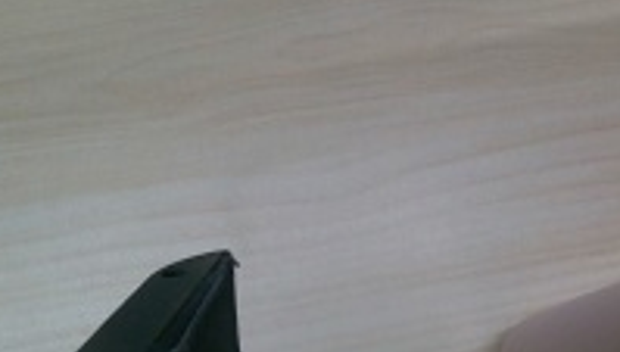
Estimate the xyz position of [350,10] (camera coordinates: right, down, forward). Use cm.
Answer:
(1.8, -6.8, 29.1)

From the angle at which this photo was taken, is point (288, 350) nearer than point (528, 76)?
Yes

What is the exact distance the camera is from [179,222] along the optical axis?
256mm

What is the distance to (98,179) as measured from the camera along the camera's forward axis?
0.847 feet

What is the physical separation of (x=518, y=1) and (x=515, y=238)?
109 millimetres

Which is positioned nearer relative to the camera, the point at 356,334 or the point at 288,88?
the point at 356,334

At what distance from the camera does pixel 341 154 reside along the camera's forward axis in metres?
0.271

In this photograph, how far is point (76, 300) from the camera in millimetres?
244

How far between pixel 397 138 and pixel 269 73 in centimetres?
5.7

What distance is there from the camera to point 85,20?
0.909 feet

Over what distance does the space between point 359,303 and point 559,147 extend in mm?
111

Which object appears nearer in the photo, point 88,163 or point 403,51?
point 88,163

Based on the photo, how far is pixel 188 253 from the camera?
0.829 ft

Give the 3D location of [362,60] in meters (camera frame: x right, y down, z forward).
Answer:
(0.023, -0.047, 0.285)

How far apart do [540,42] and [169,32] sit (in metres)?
0.157

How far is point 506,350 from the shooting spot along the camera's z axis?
9.62 inches

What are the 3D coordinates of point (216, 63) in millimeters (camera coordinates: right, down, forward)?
(-36, -43, 277)

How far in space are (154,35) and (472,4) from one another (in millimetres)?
134

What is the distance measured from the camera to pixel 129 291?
0.247m

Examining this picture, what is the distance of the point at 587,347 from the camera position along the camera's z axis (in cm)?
17.7

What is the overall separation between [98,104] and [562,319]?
185mm
